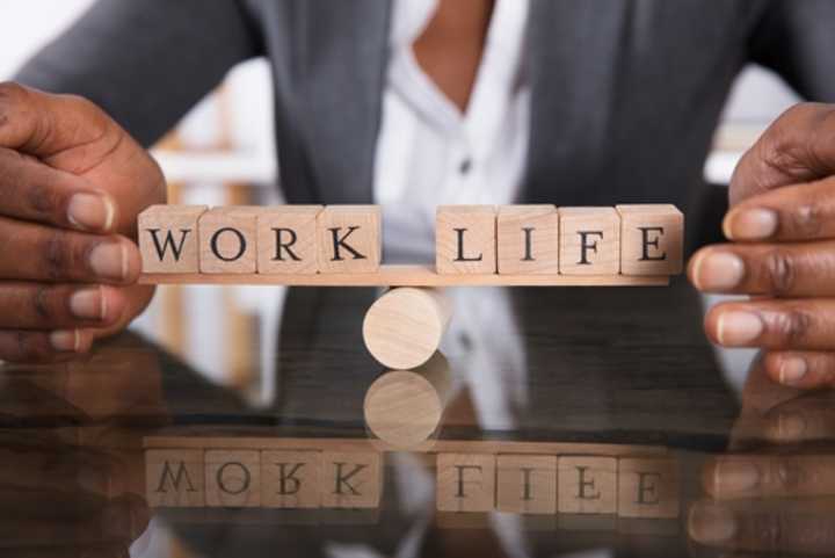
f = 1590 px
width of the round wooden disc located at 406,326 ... 2.5cm
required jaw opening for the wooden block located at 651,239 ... 2.1cm
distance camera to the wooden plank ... 52.8cm
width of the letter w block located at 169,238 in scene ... 2.0cm
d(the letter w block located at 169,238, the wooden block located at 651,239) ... 16.0cm
